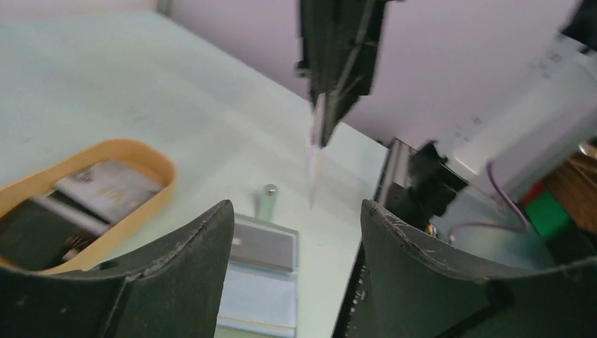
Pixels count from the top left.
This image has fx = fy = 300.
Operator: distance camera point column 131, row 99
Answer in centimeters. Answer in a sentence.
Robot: The estimated depth of point column 131, row 99 from the camera is 49.8 cm.
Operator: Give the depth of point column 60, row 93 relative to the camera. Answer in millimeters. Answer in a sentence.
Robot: From where the picture was taken, point column 60, row 93 is about 445 mm away.
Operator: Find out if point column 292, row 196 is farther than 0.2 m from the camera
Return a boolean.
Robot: true
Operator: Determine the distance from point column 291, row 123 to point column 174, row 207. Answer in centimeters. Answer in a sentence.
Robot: The vector from point column 291, row 123 to point column 174, row 207 has a length of 33.2 cm.
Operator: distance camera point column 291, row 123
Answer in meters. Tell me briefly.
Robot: Point column 291, row 123 is at a depth of 0.643 m.
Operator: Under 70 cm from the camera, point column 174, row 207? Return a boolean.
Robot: true
